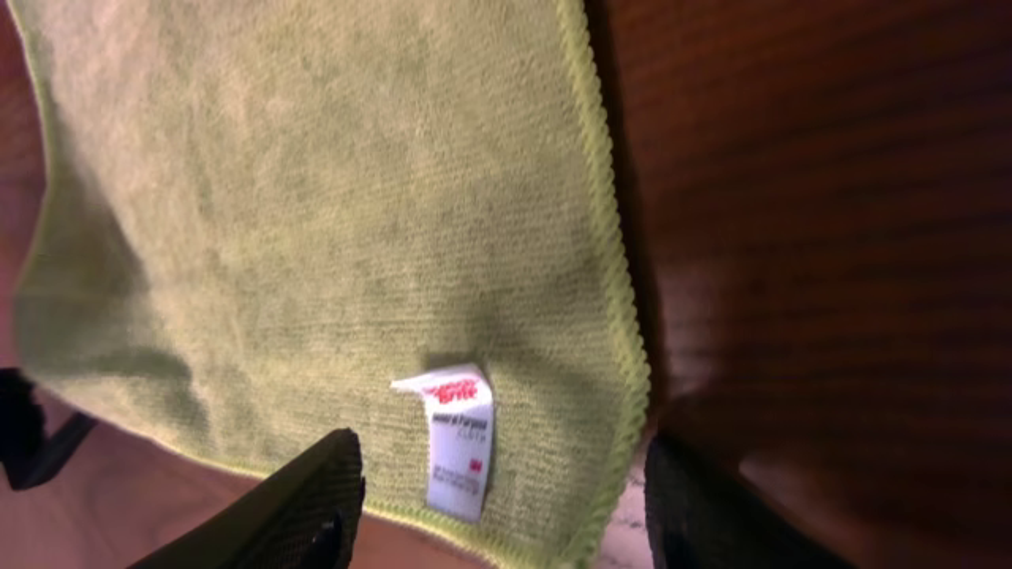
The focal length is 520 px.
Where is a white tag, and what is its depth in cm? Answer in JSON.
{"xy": [454, 389], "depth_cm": 11.7}
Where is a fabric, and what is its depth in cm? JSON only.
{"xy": [328, 229], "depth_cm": 14.0}
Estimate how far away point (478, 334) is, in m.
0.111
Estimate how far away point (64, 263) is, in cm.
27.2
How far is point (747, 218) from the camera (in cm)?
8.2
